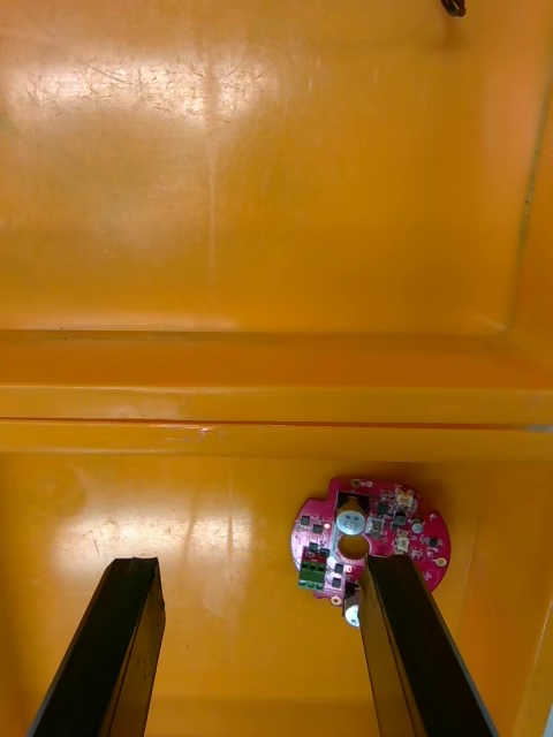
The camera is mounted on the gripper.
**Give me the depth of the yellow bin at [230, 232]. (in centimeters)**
22.1 centimeters.

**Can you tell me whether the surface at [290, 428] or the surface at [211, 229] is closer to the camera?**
The surface at [290, 428].

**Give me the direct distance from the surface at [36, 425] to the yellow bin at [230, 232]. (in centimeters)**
12.3 centimeters.

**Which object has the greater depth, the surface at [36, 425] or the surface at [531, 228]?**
The surface at [531, 228].

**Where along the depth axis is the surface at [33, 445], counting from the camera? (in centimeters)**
18.6 centimeters.

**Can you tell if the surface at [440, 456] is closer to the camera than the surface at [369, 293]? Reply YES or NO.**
YES.

